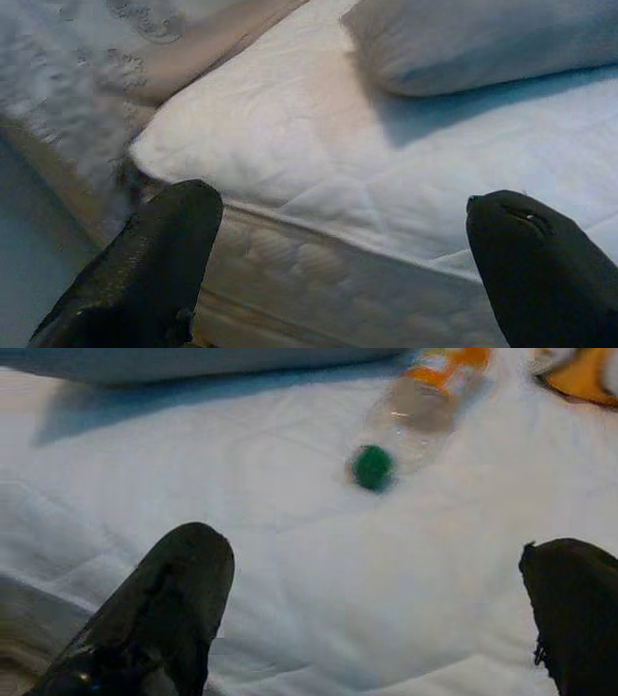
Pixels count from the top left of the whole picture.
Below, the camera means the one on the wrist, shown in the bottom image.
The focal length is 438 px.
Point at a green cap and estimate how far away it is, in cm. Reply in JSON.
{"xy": [374, 465], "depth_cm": 31.5}
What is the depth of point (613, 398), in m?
0.361
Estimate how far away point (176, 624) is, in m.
0.073
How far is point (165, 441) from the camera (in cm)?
39.3
